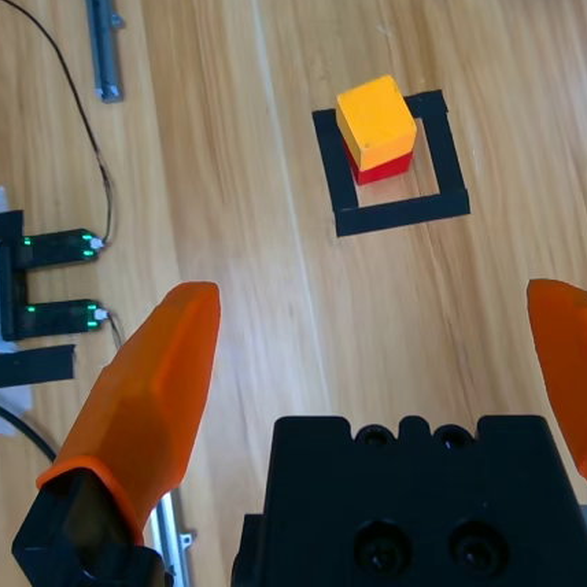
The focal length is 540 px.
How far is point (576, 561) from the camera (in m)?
0.062
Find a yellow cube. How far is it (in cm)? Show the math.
Location: (373, 117)
Endpoints: (360, 86), (392, 159)
Apparent size = √((392 - 360)² + (159 - 86)²) = 80 px
Physical size ≈ 5.2 cm
Depth = focal length · physical size / apparent size = 540 · 5.2 / 80 = 35.1 cm
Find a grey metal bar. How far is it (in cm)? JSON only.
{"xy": [104, 21], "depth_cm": 41.1}
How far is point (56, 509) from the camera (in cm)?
7.6
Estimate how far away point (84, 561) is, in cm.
7.5
